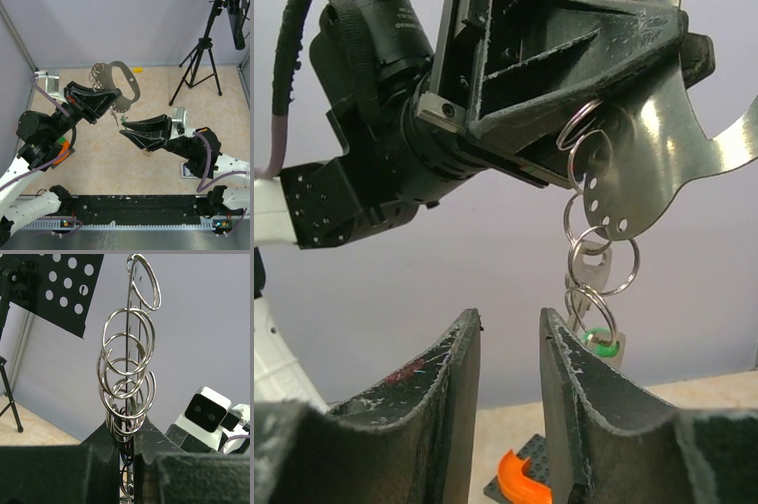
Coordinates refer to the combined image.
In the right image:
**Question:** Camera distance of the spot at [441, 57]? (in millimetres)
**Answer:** 193 mm

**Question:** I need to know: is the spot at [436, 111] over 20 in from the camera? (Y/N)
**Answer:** N

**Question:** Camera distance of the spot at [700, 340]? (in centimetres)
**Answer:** 86.6 cm

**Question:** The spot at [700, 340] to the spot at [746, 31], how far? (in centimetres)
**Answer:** 54.7 cm

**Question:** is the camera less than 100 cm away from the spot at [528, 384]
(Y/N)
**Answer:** Y

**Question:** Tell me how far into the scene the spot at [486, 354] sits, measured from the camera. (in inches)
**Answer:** 31.1 in

